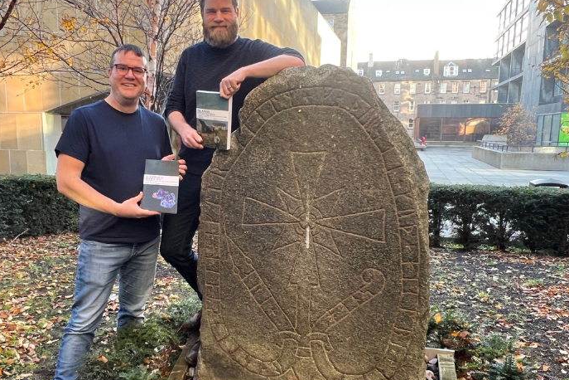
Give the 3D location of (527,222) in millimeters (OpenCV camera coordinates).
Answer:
(4035, 556, 7931)

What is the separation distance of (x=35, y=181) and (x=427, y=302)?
24.6 ft

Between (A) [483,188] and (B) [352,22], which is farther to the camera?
(B) [352,22]

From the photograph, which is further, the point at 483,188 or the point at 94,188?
the point at 483,188

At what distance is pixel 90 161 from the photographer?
273 centimetres

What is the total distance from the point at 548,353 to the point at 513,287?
198 centimetres

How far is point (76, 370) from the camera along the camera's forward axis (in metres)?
2.71

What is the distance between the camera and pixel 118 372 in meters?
2.85

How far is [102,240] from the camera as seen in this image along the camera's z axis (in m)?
2.73

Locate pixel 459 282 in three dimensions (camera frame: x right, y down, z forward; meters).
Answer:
(2.38, 1.27, 6.40)

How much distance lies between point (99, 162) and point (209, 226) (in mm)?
775

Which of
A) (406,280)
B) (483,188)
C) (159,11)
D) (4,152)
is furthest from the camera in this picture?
(4,152)

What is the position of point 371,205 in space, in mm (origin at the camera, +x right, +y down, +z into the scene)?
(500, 91, 2702)

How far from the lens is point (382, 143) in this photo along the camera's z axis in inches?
105

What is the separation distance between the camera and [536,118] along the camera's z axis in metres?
35.1

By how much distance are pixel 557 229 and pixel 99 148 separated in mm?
7679

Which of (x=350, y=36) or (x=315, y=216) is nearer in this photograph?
(x=315, y=216)

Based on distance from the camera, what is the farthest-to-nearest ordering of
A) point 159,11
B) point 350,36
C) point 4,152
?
1. point 350,36
2. point 4,152
3. point 159,11

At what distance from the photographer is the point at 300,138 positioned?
2.75 metres

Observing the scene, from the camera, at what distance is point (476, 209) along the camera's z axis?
8.11 metres

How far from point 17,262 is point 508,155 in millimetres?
24450

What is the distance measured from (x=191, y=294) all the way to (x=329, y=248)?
3.46 metres

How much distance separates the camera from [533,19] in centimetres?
3726
